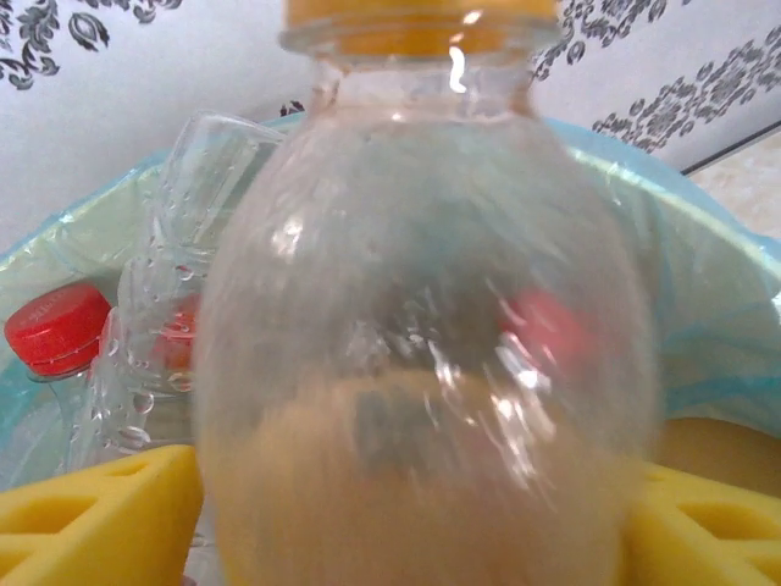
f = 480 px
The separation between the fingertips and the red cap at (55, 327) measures 125 millimetres.
